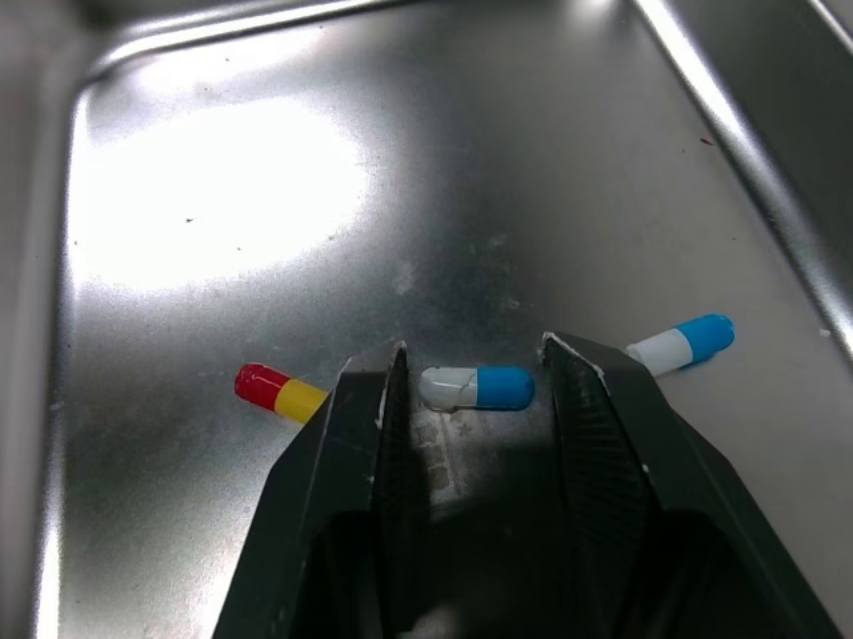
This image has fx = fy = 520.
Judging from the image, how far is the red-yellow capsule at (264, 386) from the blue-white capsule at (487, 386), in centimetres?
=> 4.2 cm
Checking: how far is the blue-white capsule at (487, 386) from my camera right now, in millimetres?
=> 98 mm
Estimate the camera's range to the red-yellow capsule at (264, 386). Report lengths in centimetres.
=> 9.7 cm
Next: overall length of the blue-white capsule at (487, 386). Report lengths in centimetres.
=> 2.2 cm
